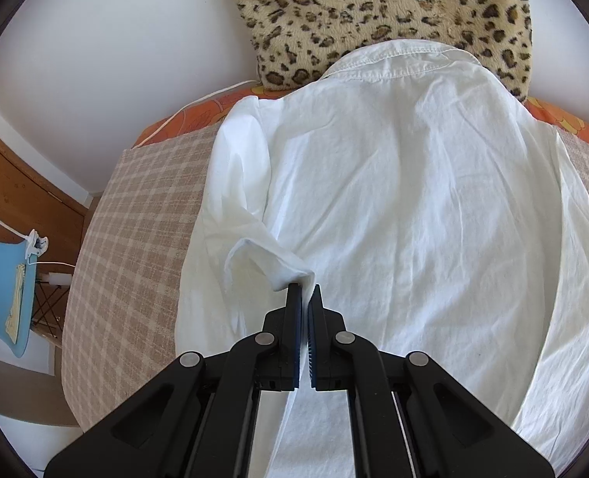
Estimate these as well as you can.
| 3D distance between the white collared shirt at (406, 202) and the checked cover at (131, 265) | 12.0 inches |
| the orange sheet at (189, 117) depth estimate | 14.0 inches |
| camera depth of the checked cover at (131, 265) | 9.7 inches |
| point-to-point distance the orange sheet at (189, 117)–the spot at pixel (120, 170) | 7.5 inches |
